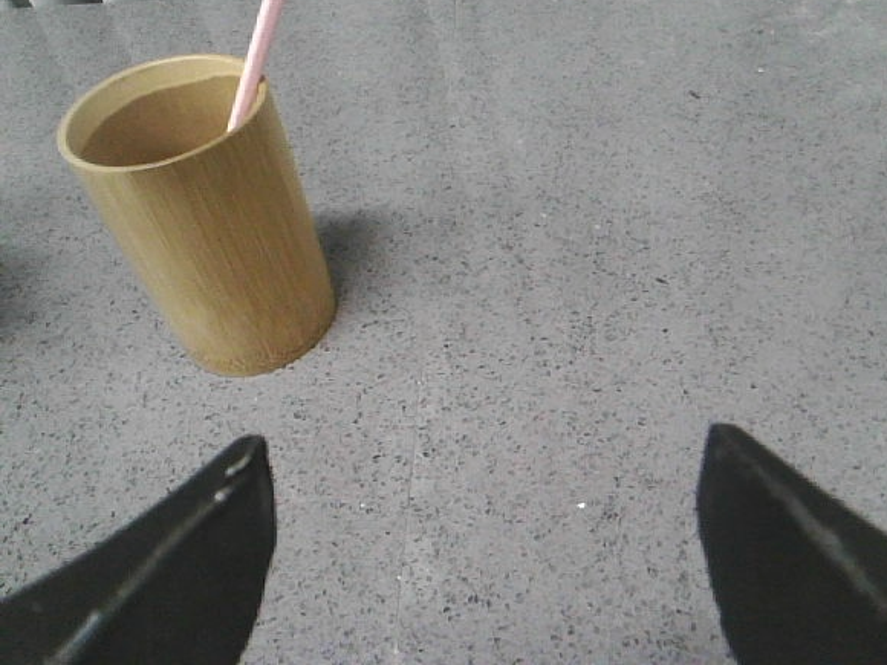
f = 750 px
- i wonder if the bamboo cup at <202, 202> is wider than 10 cm
A. Yes
B. No
- B. No
- For this image, determine the depth of the bamboo cup at <202, 202>.
A. 62.0 cm
B. 28.5 cm
- B. 28.5 cm
- So how long's the bamboo cup at <202, 202>?
A. 8.5 cm
B. 5.1 cm
C. 24.1 cm
D. 14.4 cm
- D. 14.4 cm
